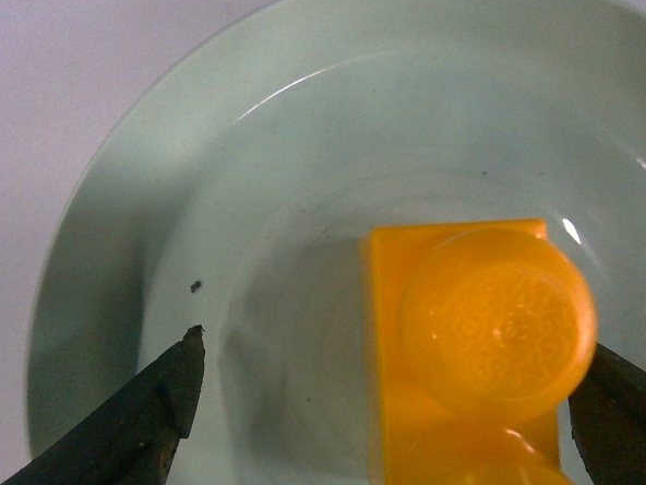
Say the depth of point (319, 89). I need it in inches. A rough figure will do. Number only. 4
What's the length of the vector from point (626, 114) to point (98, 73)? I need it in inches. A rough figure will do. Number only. 5
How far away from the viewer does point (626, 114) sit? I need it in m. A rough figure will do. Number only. 0.10
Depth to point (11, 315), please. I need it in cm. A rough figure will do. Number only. 11
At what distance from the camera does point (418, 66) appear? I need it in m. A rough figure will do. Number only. 0.11
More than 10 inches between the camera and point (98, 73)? no
